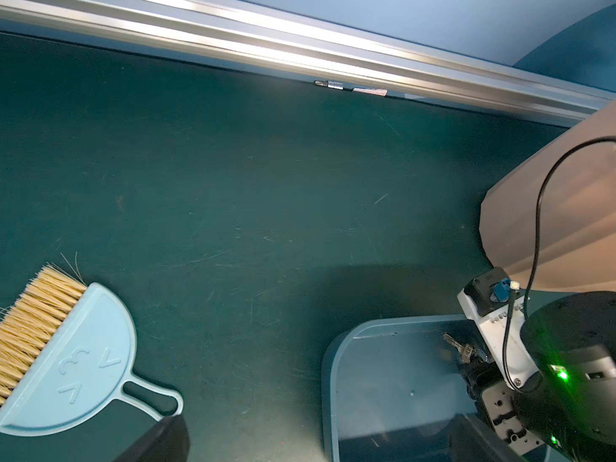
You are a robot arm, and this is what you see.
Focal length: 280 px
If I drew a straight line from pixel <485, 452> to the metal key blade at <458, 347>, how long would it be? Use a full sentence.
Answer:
The 3D distance between pixel <485, 452> and the metal key blade at <458, 347> comes to 0.304m.
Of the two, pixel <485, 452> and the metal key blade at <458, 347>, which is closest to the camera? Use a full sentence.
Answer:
Of pixel <485, 452> and the metal key blade at <458, 347>, the one in front from the camera's view is pixel <485, 452>.
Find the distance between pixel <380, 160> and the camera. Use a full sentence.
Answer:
Looking through the camera, pixel <380, 160> is about 0.367m away.
